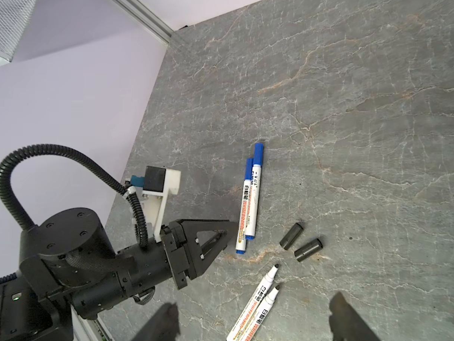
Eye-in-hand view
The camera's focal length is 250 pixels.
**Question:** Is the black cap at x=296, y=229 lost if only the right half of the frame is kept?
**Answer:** no

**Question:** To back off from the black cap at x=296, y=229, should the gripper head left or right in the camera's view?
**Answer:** left

